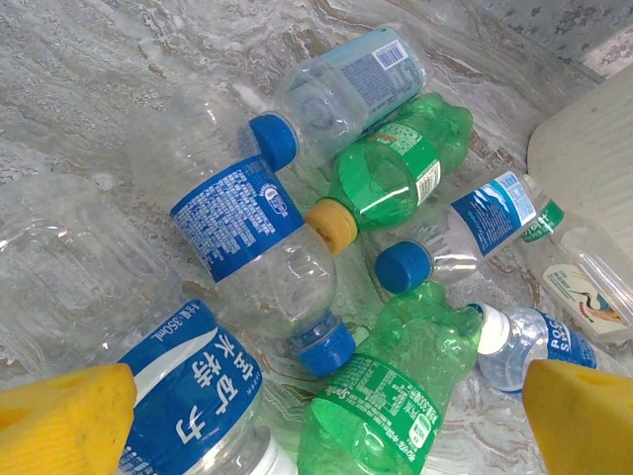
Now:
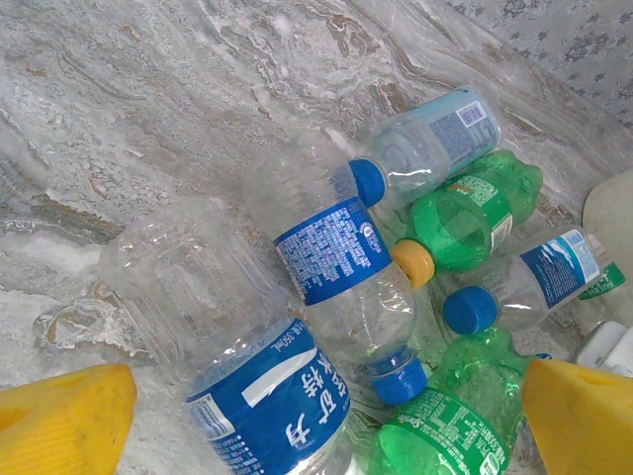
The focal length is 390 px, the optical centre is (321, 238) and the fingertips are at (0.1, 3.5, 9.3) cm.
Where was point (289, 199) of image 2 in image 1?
[175, 166]
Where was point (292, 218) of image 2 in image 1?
[181, 187]
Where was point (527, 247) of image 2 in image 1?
[460, 195]
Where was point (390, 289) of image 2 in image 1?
[301, 255]
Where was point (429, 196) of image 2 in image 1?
[350, 149]
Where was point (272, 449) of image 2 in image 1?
[162, 451]
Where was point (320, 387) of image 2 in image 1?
[217, 374]
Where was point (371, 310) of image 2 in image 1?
[280, 280]
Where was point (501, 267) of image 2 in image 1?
[437, 218]
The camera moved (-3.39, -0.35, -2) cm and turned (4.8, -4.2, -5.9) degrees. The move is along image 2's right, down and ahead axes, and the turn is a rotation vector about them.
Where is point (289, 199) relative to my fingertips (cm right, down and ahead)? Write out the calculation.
Match in image 1: (175, 166)
Lens distortion: small
With the camera's turn undone = (175, 166) rotated by (-4.8, 4.2, 5.9) degrees = (215, 188)
Parallax in x = 215 - 289 = -74 px
Pixels from centre = 215 - 321 = -106 px
Depth = (focal length * move right - pixels from centre * move ahead) / parallax = (390 * (-3.39) - (-106) * (-2)) / (-74) = (-1322.1 - 212) / (-74) = -1534.1 / (-74) = 20.7 cm
Right of the camera = (x - centre x) * depth / focal length = (289 - 321) * 20.7 / 390 = -1.7 cm
Down from the camera = (y - centre y) * depth / focal length = (199 - 238) * 20.7 / 390 = -2.1 cm
Offset = (right, down, depth) - fingertips = (-1.7, -2.1, 20.7) - (0.1, 3.5, 9.3) = (-1.8, -5.6, 11.4) cm
Would closing now pinch that exact spot? no
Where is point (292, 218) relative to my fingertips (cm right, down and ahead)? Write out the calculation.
Match in image 1: (181, 187)
Lens distortion: small
With the camera's turn undone = (181, 187) rotated by (-4.8, 4.2, 5.9) degrees = (218, 208)
Parallax in x = 218 - 292 = -74 px
Pixels from centre = 218 - 321 = -103 px
Depth = (focal length * move right - pixels from centre * move ahead) / parallax = (390 * (-3.39) - (-103) * (-2)) / (-74) = (-1322.1 - 206) / (-74) = -1528.1 / (-74) = 20.6 cm
Right of the camera = (x - centre x) * depth / focal length = (292 - 321) * 20.6 / 390 = -1.5 cm
Down from the camera = (y - centre y) * depth / focal length = (218 - 238) * 20.6 / 390 = -1.1 cm
Offset = (right, down, depth) - fingertips = (-1.5, -1.1, 20.6) - (0.1, 3.5, 9.3) = (-1.6, -4.6, 11.3) cm
Would closing now pinch that exact spot? no
